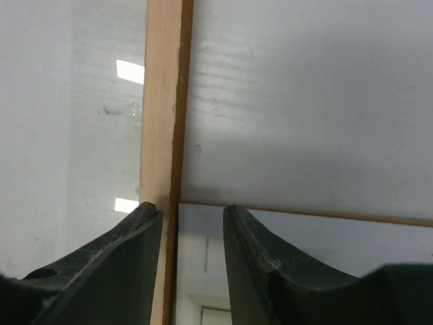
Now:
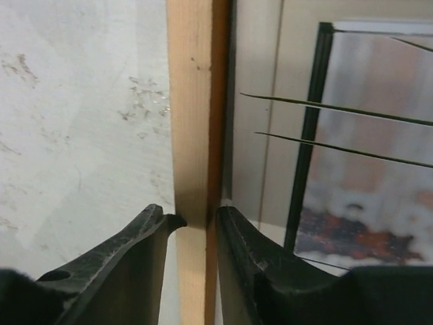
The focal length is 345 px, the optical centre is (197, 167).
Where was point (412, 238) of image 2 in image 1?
out of view
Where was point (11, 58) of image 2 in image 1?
hidden
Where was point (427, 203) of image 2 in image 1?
out of view
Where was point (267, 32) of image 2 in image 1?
out of view
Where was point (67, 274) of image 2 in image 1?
on the gripper
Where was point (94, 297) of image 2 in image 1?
on the gripper
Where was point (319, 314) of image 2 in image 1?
on the gripper
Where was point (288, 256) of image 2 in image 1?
on the gripper
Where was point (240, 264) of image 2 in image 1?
on the gripper
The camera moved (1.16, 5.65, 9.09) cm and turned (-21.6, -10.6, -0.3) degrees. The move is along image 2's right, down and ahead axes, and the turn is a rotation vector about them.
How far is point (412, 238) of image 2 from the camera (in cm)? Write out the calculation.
In image 1: out of view, so can't triangulate
Estimated depth ≈ 13.1 cm
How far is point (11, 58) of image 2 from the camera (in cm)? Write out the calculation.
In image 1: hidden, so can't triangulate
Estimated depth ≈ 16.0 cm
